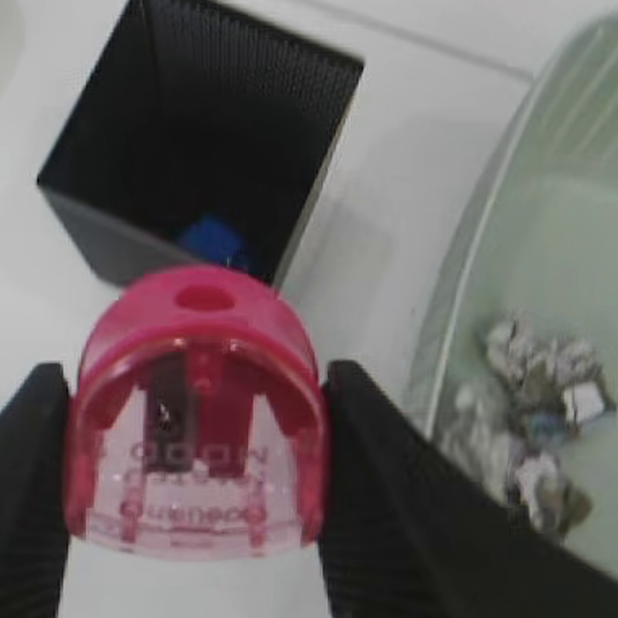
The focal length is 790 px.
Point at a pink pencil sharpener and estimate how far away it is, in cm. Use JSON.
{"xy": [198, 451], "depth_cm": 9.9}
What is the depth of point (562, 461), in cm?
29.3
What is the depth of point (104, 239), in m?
0.253
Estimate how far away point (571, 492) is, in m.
0.282
